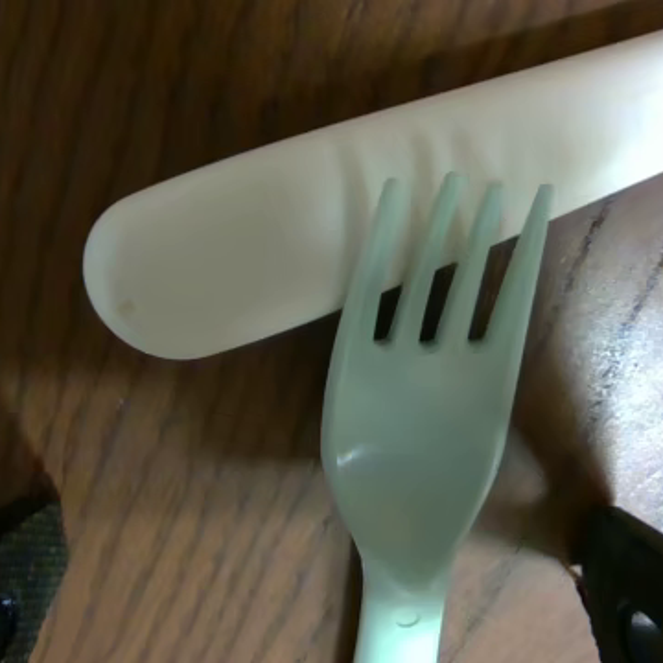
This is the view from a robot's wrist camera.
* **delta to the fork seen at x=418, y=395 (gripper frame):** 0.5 inches to the right, 1.2 inches up, 0.1 inches back.
